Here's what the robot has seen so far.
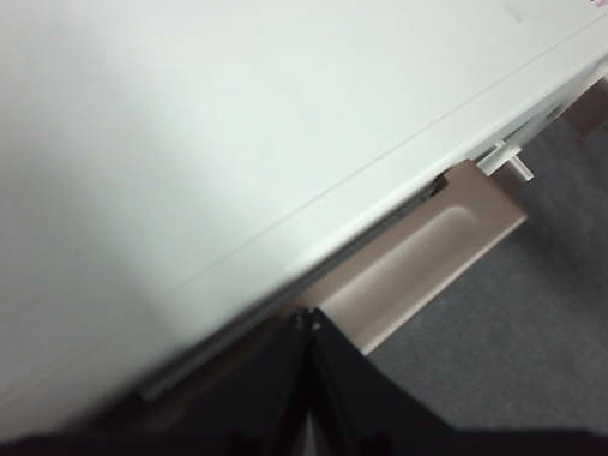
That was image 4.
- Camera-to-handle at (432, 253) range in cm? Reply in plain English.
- Roughly 15.5 cm.
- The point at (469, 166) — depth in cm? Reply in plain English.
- Roughly 17.4 cm from the viewpoint.
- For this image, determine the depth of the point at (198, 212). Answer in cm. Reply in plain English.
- Roughly 13.3 cm.
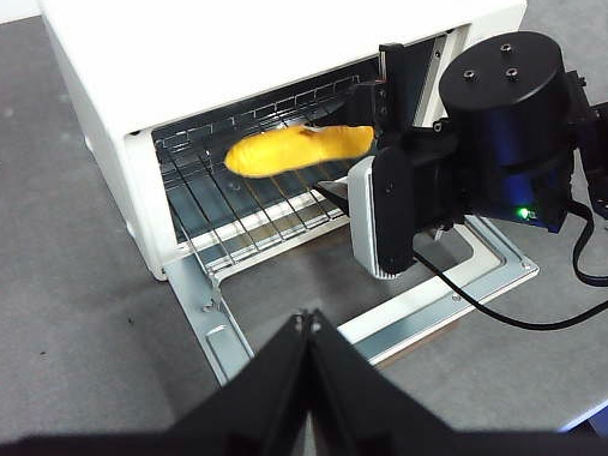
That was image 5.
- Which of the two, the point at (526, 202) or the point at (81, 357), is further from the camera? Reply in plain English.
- The point at (81, 357) is farther.
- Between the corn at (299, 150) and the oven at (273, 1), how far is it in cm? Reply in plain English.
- I get 11.8 cm.
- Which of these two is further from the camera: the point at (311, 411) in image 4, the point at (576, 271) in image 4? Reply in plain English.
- The point at (576, 271) in image 4, by depth.
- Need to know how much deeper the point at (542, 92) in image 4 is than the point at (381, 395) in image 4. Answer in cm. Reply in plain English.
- Something like 8.3 cm.
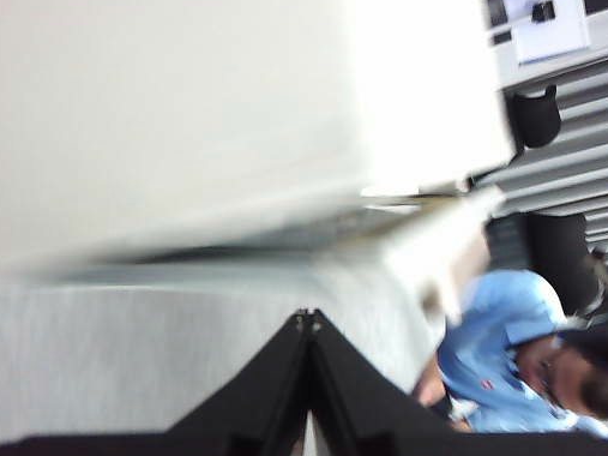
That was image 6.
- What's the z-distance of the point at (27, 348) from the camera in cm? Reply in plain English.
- Around 25.5 cm.
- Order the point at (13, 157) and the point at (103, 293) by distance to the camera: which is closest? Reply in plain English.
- The point at (13, 157) is closer to the camera.
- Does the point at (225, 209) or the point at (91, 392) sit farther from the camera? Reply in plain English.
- The point at (91, 392) is deeper.
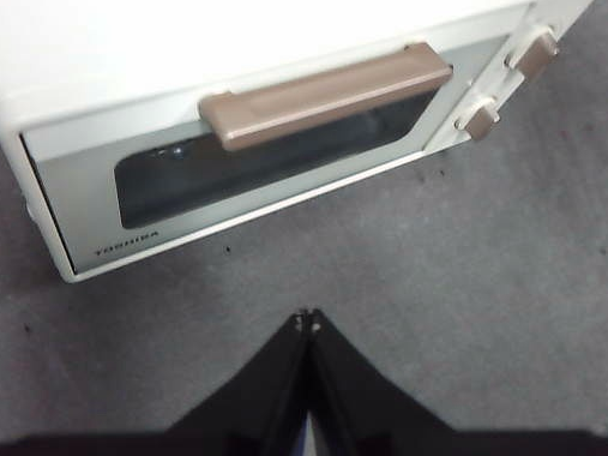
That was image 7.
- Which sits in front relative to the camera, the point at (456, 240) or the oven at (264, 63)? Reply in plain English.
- Pretty sure it's the oven at (264, 63).
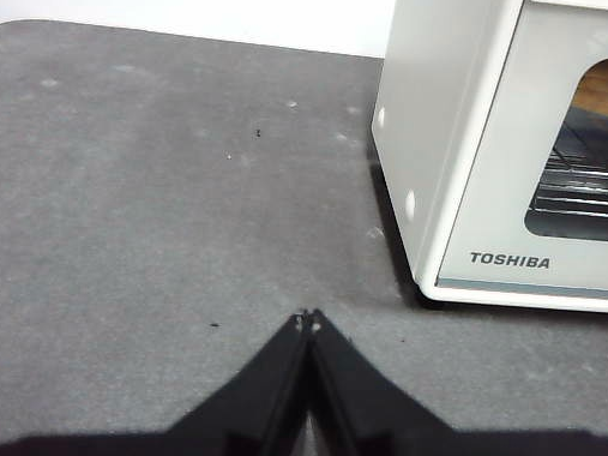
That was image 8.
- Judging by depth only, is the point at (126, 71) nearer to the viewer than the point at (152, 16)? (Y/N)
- Y
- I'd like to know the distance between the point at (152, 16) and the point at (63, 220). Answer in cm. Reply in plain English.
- approx 43.5 cm
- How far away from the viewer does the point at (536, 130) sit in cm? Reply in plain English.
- Looks like 23.0 cm.
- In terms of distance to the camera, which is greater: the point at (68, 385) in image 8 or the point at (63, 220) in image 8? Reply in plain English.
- The farther one is the point at (63, 220) in image 8.
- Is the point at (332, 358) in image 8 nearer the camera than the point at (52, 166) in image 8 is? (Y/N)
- Y
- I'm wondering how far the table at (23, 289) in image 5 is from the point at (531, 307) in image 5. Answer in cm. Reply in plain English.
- That's roughly 46.0 cm.
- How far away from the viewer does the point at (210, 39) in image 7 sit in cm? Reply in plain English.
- Close to 24.7 cm.
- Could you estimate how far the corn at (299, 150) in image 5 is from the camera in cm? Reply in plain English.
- Looks like 45.3 cm.
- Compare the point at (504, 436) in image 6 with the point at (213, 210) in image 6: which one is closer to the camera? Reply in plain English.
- The point at (504, 436) in image 6 is nearer.
